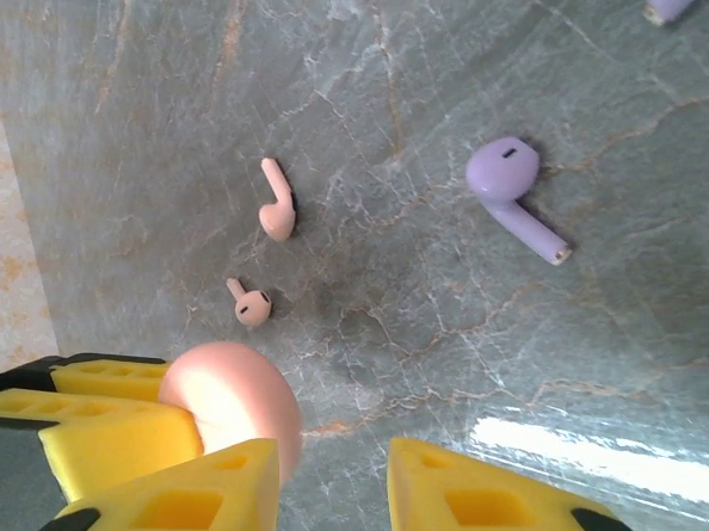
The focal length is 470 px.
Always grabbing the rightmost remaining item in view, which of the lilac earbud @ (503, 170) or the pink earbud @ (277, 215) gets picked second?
the pink earbud
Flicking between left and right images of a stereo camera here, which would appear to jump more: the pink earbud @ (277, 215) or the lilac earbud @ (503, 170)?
the lilac earbud
